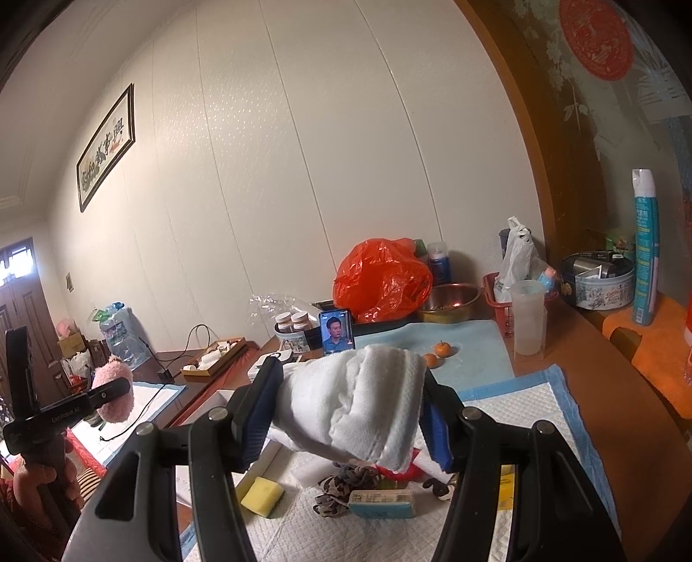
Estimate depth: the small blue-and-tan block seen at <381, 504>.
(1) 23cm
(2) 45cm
1
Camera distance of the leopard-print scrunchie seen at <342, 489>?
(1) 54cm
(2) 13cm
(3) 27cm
3
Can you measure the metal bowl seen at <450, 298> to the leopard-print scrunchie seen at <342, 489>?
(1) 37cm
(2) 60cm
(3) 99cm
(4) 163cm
2
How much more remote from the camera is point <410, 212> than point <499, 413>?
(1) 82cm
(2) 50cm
2
